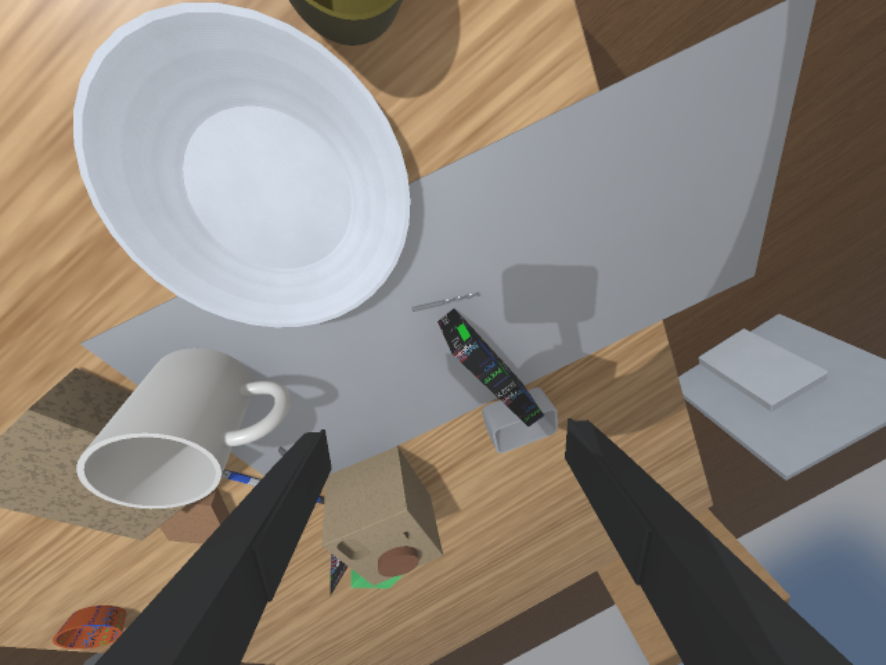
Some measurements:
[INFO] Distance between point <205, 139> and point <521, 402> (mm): 279
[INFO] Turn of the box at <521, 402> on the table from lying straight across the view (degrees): 52
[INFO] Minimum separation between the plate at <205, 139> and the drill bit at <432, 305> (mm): 43
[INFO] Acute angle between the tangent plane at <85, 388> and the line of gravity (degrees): 0
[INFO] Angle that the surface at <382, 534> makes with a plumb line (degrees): 90
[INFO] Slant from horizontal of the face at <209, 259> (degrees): 28
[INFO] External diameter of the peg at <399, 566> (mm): 41
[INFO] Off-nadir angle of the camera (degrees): 35
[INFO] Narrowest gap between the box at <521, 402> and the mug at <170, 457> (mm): 121
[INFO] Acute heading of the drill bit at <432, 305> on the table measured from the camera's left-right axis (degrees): 7
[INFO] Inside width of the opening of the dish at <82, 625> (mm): 53
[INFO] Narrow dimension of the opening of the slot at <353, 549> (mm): 20
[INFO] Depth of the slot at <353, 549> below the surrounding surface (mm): 8
